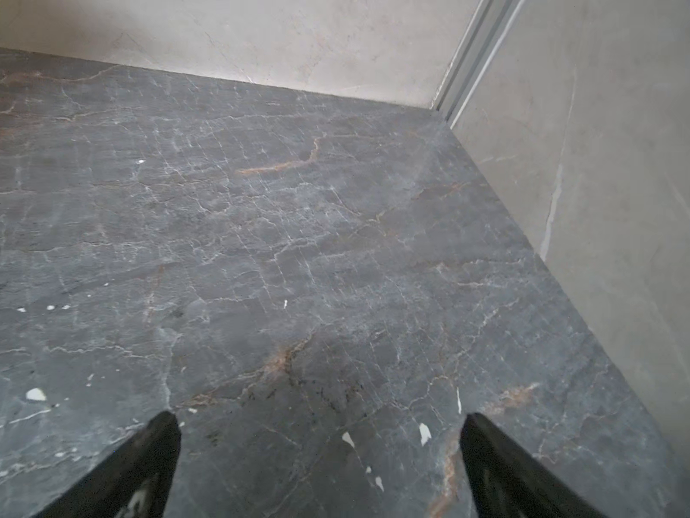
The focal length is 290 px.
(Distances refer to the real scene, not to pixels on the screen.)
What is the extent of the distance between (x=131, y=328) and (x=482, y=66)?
1.650 feet

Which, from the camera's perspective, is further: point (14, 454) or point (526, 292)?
point (526, 292)

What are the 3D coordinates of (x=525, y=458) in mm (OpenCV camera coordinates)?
(44, 46, 74)

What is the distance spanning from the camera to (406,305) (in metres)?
0.23

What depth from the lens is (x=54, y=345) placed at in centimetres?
14.7

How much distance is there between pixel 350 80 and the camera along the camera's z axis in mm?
418

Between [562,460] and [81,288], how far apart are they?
31.7 cm

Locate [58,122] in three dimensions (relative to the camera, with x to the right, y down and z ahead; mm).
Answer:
(-256, -114, 239)

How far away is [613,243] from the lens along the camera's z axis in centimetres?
30.5

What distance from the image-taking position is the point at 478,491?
8.4cm

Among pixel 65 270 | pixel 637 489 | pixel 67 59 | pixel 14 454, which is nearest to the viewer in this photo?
pixel 14 454

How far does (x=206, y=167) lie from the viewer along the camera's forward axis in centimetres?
25.6

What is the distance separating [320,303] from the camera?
8.21 inches

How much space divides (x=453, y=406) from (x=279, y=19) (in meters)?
0.42

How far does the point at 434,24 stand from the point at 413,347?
0.40 metres

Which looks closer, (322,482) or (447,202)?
(322,482)

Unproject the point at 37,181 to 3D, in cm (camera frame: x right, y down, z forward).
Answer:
(-23.3, -5.5, 20.1)

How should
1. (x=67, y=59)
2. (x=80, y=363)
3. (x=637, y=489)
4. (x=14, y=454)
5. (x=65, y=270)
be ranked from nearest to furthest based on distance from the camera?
(x=14, y=454)
(x=80, y=363)
(x=65, y=270)
(x=637, y=489)
(x=67, y=59)

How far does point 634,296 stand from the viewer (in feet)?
0.95

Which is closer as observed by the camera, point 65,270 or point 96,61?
point 65,270

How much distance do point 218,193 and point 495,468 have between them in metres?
0.24

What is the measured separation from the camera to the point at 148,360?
0.16m

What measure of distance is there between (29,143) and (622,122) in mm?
529
